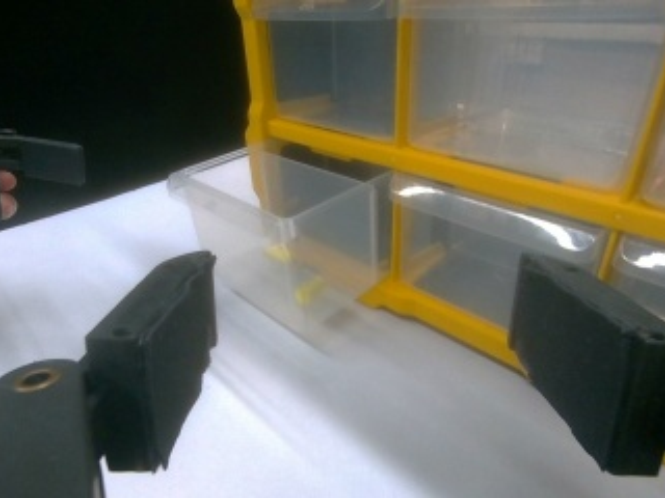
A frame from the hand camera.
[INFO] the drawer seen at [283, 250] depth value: 23cm
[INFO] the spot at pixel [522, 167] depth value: 23cm
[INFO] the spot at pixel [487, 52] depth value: 22cm
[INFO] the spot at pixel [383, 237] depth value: 30cm
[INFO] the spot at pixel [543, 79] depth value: 21cm
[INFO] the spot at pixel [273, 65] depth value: 33cm
